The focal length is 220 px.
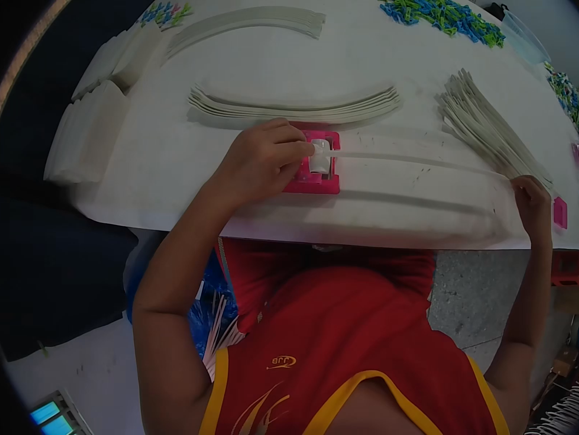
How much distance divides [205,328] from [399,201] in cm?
92.6

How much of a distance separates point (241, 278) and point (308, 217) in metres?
0.228

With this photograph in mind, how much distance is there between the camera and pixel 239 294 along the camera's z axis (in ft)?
1.567

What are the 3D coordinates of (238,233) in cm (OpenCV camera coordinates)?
(-8.8, 2.7, 37.8)

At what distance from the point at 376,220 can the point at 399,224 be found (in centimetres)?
4.3

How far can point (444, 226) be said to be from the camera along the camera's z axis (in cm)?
33.5

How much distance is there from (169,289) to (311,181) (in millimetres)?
253

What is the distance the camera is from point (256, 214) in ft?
1.175

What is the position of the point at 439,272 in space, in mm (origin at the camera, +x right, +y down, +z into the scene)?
(808, 301, 980)

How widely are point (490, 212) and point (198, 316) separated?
106.9 cm

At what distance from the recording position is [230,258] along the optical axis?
1.602ft

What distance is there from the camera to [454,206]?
13.20 inches

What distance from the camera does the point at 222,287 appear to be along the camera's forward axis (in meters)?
0.652

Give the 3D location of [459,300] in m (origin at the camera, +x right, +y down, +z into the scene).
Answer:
(0.979, 0.487, 0.938)

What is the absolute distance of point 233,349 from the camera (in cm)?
24.2

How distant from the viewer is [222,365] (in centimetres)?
20.8

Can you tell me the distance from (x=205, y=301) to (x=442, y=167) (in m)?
0.971

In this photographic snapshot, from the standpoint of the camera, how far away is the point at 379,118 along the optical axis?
35.4 cm
